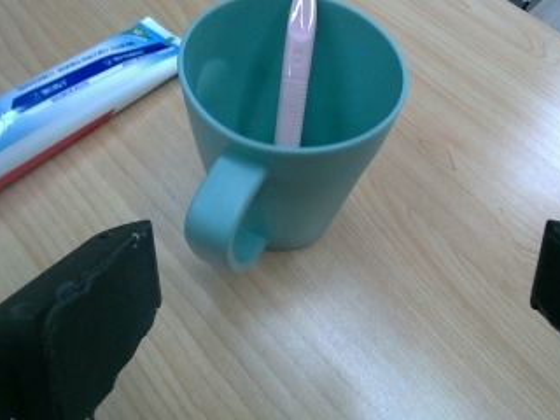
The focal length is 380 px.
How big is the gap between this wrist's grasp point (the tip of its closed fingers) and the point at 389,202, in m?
0.133

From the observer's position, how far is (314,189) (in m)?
0.145

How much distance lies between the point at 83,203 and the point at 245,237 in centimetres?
10.1

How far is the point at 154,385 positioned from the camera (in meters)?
0.179

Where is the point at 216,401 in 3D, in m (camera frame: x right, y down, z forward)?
(-0.029, 0.088, 0.177)

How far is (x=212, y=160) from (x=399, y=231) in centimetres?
12.9

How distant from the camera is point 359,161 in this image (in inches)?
5.51

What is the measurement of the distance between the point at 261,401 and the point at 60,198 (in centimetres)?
15.6

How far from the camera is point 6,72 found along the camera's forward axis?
0.266m

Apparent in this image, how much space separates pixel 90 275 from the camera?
0.065 m

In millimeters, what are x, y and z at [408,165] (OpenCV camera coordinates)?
(86, -30, 248)

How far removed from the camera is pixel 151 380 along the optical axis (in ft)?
0.591

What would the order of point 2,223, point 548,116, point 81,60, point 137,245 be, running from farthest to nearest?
point 548,116 > point 81,60 > point 2,223 > point 137,245

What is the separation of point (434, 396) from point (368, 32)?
174mm

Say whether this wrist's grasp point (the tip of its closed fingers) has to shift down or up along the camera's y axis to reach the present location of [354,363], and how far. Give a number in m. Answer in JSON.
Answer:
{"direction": "down", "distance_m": 0.070}

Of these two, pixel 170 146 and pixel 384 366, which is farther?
pixel 170 146

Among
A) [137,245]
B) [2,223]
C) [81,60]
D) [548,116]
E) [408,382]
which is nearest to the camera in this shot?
[137,245]

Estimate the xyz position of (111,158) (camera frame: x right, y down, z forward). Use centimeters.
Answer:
(-10.1, -3.1, 23.8)

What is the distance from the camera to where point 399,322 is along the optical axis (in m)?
0.197

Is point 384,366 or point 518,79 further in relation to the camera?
point 518,79

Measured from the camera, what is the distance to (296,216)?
16.7 cm

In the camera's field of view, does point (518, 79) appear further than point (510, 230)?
Yes

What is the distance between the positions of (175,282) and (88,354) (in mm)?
142

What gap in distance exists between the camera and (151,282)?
8.3 cm

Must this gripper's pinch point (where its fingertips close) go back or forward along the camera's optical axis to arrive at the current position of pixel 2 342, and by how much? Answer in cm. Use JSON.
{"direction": "back", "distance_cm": 5.6}

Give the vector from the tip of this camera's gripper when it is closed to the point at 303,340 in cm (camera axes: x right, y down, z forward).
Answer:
(-0.6, 5.9, 8.0)

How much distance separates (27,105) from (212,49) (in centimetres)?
11.7
